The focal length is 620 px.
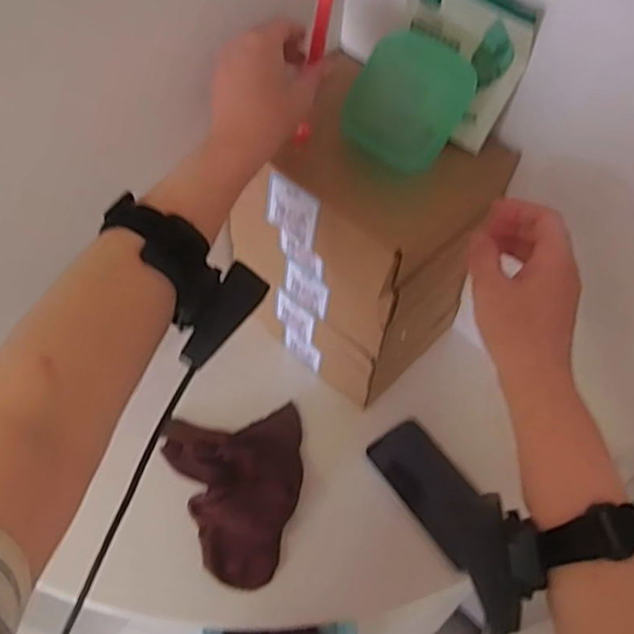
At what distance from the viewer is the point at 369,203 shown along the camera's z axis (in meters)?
0.47

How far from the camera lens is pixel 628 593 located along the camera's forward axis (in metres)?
0.32

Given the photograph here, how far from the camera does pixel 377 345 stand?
0.56m

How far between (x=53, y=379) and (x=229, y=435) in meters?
0.34

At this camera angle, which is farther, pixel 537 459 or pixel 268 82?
pixel 268 82

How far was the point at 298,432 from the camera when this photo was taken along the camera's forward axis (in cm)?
64.8

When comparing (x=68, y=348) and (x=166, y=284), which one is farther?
(x=166, y=284)

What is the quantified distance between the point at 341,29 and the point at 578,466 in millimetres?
438

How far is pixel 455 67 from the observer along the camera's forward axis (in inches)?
17.99

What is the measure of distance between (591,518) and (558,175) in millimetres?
295

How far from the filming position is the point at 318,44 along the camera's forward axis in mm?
501

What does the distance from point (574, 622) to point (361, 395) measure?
1.106ft

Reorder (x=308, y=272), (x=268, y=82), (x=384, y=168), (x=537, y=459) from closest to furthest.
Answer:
(x=537, y=459)
(x=268, y=82)
(x=384, y=168)
(x=308, y=272)

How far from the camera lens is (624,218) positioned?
0.49m

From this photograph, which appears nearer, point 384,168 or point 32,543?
point 32,543

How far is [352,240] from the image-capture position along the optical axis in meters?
0.47

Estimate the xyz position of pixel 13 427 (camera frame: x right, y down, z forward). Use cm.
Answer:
(-14.4, 5.2, 28.9)

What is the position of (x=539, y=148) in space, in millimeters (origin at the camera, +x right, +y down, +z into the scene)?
(182, -138, 521)

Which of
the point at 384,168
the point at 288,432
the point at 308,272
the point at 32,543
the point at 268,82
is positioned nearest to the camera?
the point at 32,543

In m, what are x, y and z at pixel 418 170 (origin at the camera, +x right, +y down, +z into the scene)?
(0.076, -0.110, 0.475)

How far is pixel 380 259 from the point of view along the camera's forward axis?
1.515ft

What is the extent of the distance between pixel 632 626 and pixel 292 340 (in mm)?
429

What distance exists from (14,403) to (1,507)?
4.9cm
